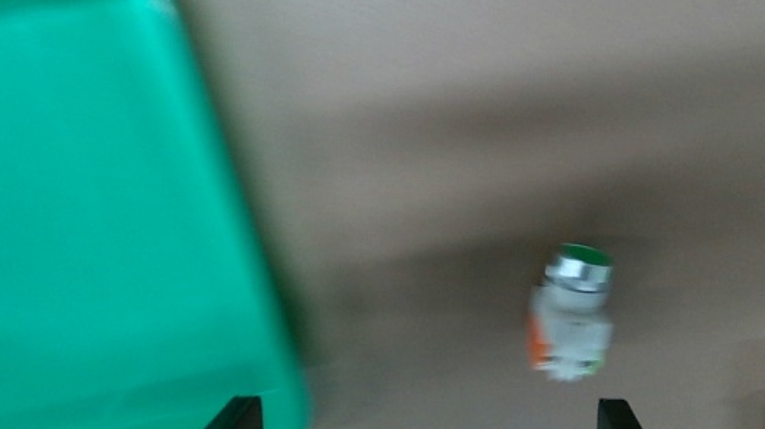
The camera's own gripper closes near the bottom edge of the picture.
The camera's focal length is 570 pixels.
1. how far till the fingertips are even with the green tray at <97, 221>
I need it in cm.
12.0 cm
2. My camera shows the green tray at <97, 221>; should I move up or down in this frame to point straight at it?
up
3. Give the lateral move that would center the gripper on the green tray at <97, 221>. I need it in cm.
17.5 cm left
